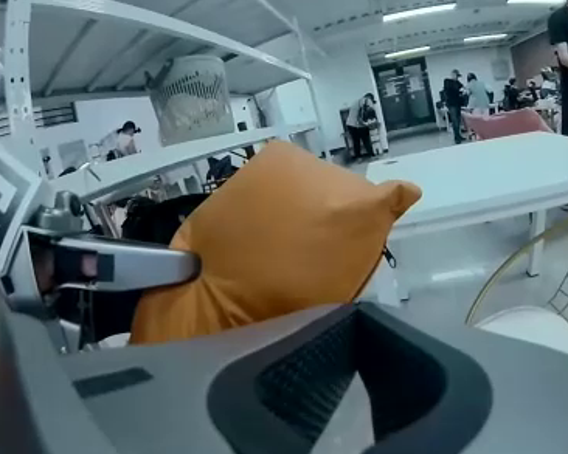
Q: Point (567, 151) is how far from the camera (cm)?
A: approximately 31.7 centimetres
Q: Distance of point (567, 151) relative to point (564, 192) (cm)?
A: approximately 27.2 centimetres
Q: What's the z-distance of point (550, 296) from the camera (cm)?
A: approximately 61.9 centimetres
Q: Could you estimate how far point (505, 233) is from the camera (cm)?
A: approximately 111.6 centimetres
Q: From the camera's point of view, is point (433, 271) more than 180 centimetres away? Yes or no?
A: no
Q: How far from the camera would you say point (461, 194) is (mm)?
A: approximately 381 millimetres
